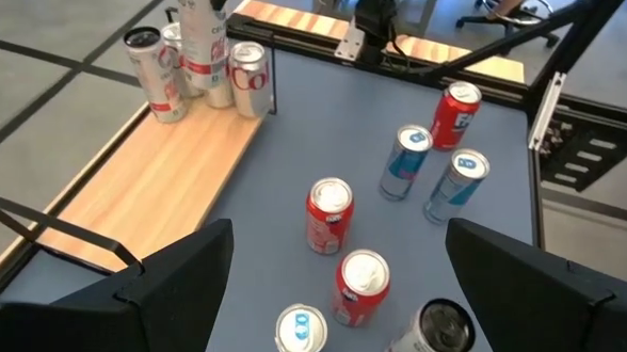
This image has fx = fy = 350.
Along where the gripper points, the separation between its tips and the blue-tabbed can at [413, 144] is 39 cm.
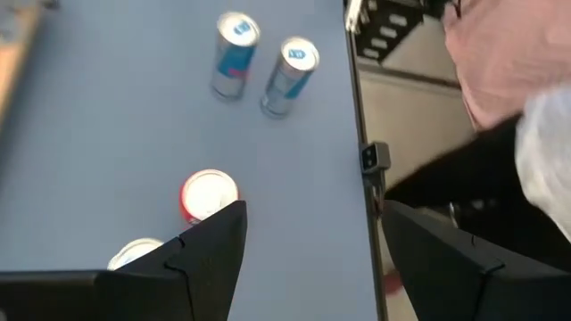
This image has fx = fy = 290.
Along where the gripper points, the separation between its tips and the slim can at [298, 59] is 31 cm.
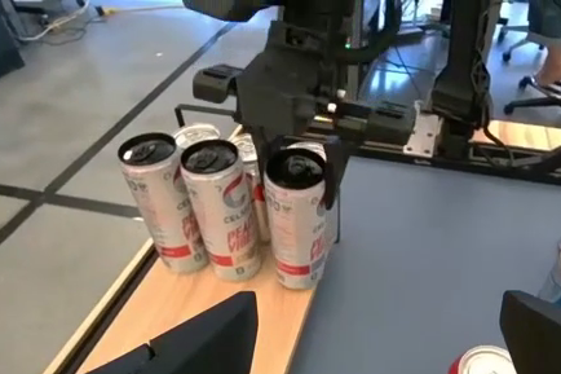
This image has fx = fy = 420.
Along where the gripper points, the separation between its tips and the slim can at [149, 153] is 30 cm.
